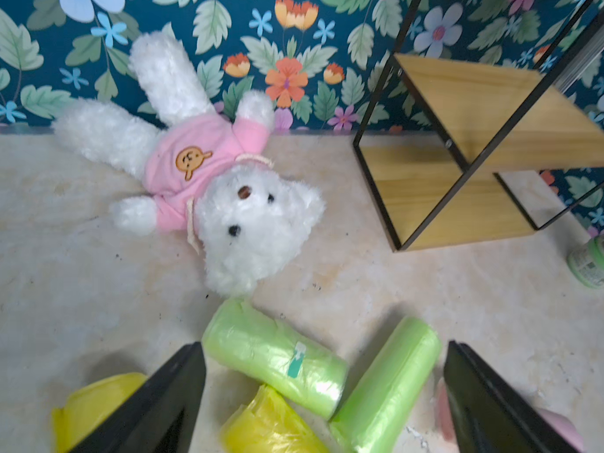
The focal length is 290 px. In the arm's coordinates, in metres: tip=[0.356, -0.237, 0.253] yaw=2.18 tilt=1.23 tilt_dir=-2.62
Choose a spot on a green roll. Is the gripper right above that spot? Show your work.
Green roll: pixel (369, 421)
Spot straight below the gripper: (268, 432)
Error right in the picture ~ 0.088 m
Error up in the picture ~ 0.011 m
Picture right, in the arm's axes = (cos(yaw), sin(yaw)) = (cos(2.18), sin(2.18)) = (-0.572, 0.820)
Picture up, in the arm's axes = (-sin(yaw), cos(yaw)) = (-0.820, -0.572)
Move = error right * picture right + error up * picture up = 0.088 * (-0.572, 0.820) + 0.011 * (-0.820, -0.572) = (-0.059, 0.066) m
New position = tip + move = (0.356, -0.237) + (-0.059, 0.066) = (0.297, -0.171) m
Length of the move = sqrt((-0.059)**2 + 0.066**2) = 0.089 m
Lined up (within 0.02 m)? 0.089 >= 0.02, so no
